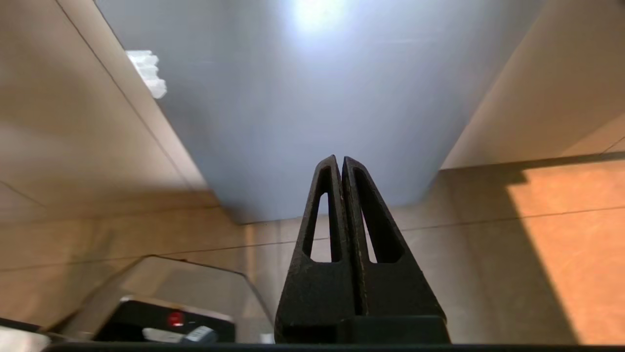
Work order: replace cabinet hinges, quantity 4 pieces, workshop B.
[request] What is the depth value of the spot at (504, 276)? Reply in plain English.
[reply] The distance from the camera to the spot at (504, 276) is 95.7 cm.
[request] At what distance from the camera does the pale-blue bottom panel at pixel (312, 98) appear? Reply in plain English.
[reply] Measured from the camera, the pale-blue bottom panel at pixel (312, 98) is 56.7 cm away.
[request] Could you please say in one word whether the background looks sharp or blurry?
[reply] Blurry
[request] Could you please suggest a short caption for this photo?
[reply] Black gripper above a tiled floor
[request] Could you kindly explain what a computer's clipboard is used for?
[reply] It temporarily holds copied or cut content so that it can be pasted elsewhere.
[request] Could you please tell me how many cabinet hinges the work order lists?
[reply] The work order lists 4 pieces.
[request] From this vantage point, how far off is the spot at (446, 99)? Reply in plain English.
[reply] The camera is separated from the spot at (446, 99) by 61.0 cm.
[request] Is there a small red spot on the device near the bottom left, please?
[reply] Yes, there is a small red spot on it.
